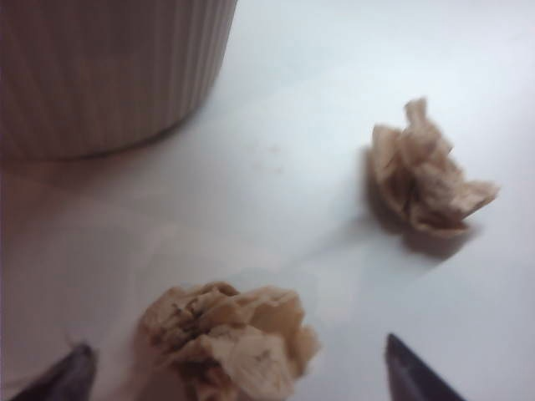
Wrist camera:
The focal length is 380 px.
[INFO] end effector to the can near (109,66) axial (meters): 0.081
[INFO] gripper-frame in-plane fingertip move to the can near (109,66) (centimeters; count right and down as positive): -5.2, -5.5
